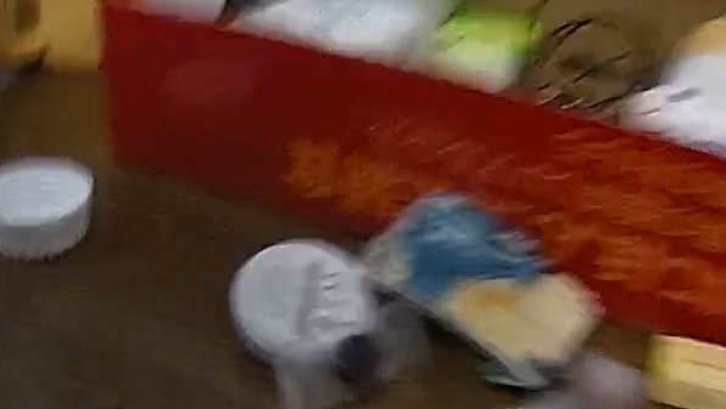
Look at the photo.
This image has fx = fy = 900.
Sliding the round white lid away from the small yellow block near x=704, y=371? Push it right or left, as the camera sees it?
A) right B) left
B) left
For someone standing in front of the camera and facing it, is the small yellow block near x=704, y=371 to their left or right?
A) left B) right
A) left
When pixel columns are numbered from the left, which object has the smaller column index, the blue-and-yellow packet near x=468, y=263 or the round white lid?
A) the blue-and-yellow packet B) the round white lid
B) the round white lid
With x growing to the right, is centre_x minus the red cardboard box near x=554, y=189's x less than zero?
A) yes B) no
A) yes
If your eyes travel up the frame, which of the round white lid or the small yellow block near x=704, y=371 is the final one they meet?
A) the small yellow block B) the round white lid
B) the round white lid
